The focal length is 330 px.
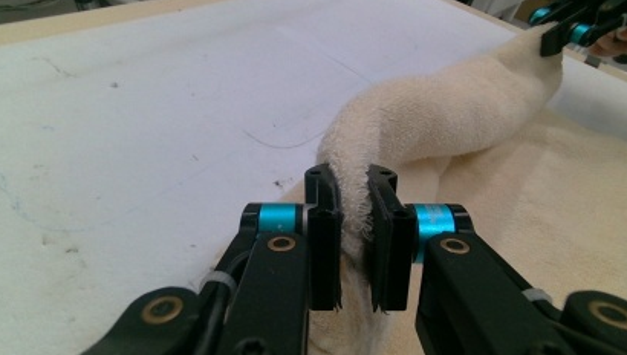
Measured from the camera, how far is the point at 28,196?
17.7 centimetres

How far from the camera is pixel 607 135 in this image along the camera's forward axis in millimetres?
324

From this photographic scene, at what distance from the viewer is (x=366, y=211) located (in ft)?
0.308

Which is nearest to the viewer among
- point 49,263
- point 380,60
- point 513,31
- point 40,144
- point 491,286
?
point 491,286

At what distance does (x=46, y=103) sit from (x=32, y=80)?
3.2cm

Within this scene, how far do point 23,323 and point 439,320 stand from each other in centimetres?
16.5

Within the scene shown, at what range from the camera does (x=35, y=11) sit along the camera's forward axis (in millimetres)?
1408

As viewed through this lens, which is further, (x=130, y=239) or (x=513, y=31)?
(x=513, y=31)

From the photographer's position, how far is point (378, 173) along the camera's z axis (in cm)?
10.9

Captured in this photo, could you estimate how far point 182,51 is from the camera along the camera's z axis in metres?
0.304

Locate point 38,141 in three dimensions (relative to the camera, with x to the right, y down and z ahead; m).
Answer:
(-0.170, -0.022, 0.203)

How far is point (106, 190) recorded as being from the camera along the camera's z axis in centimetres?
18.8

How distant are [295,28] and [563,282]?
0.343 metres

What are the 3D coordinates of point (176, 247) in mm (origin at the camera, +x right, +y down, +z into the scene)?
(-71, 36, 173)

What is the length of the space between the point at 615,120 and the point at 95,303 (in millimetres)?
488

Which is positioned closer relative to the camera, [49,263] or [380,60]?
[49,263]

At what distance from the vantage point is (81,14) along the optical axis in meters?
0.321
